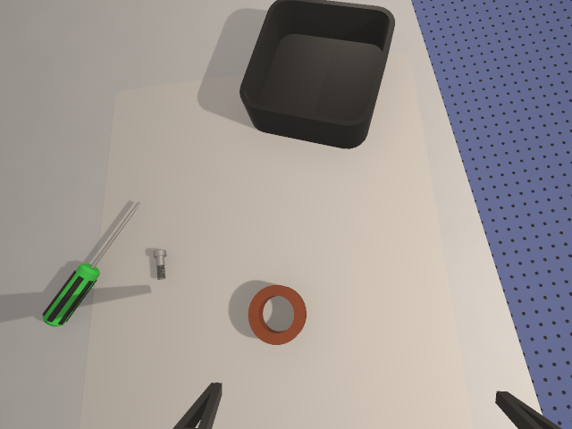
What's the 3D distance the screwdriver at pixel (78, 285) to the bolt at pixel (160, 263)?
1) 8.2 cm
2) 16.0 cm
Answer: 1) 8.2 cm
What's the 3D distance the point at (448, 416) to the point at (118, 400)?
1) 17.3 cm
2) 10.2 cm
3) 49.8 cm
4) 29.4 cm
Answer: 4) 29.4 cm
What's the 3D distance the tray at pixel (318, 71) to the point at (69, 202)?
1) 31.8 cm
2) 15.8 cm
3) 22.4 cm
Answer: 1) 31.8 cm
What's the 3D distance the point at (378, 326) to the point at (158, 303)?
1) 10.4 cm
2) 21.3 cm
Answer: 2) 21.3 cm
